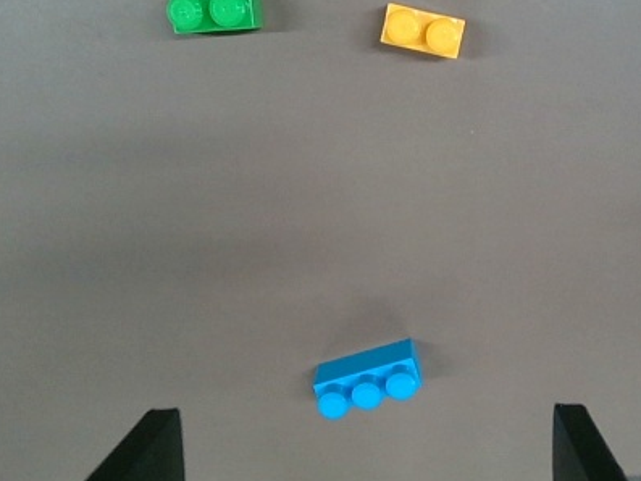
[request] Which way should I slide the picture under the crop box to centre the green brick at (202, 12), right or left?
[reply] right
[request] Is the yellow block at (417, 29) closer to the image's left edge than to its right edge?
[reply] no
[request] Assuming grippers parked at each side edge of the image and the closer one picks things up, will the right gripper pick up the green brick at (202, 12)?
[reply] no
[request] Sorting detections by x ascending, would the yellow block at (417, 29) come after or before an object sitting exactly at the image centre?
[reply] after
